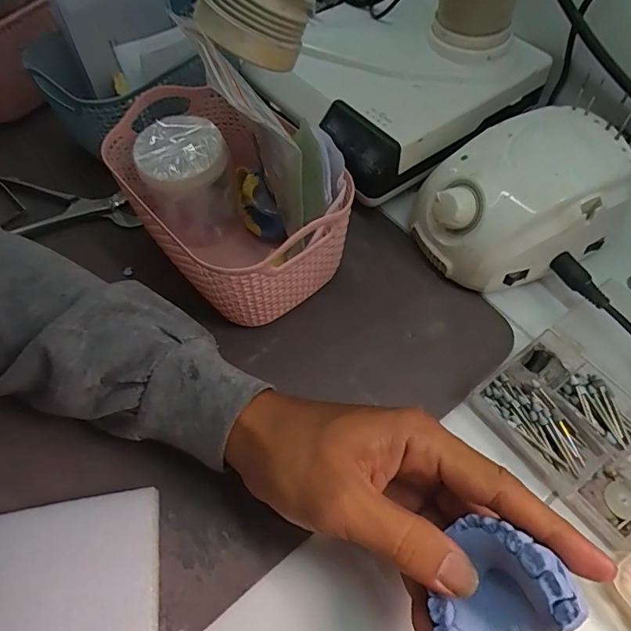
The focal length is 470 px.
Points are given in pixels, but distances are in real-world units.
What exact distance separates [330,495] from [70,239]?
31.8 centimetres

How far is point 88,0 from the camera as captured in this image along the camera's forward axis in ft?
1.255

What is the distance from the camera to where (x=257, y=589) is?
0.256 metres

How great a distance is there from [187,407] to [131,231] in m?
0.205

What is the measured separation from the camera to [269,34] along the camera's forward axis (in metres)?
0.262

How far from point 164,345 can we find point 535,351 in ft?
0.802

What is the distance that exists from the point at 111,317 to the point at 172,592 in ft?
0.514

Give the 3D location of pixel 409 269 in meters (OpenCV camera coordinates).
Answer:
(0.074, -0.036, 0.367)

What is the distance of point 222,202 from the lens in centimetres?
35.3

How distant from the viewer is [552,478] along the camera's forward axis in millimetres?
280

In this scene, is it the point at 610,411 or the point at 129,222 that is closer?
the point at 610,411

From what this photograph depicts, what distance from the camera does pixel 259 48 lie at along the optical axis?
27.1cm

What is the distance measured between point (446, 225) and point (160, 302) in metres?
0.201

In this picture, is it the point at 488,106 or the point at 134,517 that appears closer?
the point at 134,517

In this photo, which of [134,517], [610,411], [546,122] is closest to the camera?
[134,517]

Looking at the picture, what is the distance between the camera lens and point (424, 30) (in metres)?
0.392

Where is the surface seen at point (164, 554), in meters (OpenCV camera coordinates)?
(-0.086, 0.137, 0.267)

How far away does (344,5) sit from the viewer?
44.6 centimetres

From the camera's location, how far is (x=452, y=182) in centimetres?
32.9

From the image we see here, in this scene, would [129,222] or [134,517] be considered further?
[129,222]

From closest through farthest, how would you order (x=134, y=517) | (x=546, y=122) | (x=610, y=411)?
(x=134, y=517) < (x=610, y=411) < (x=546, y=122)

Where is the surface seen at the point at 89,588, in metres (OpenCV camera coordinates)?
(-0.118, 0.142, 0.245)

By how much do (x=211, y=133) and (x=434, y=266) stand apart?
0.190 metres
